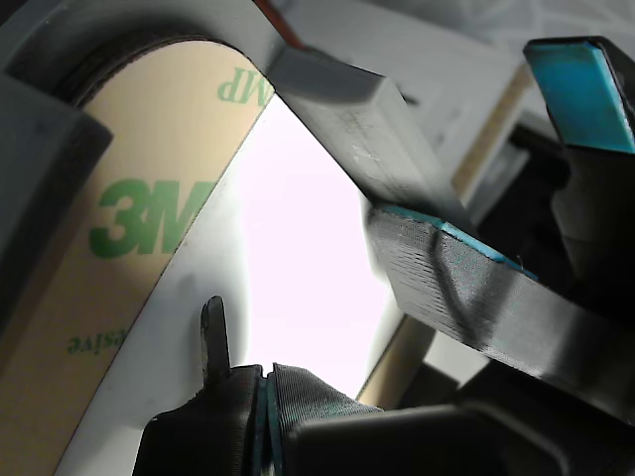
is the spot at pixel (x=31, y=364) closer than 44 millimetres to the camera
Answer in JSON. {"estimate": false}
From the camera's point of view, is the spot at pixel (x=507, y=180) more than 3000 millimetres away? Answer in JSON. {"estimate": false}
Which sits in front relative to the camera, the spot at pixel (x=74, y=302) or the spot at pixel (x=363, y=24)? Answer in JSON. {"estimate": "spot at pixel (x=74, y=302)"}
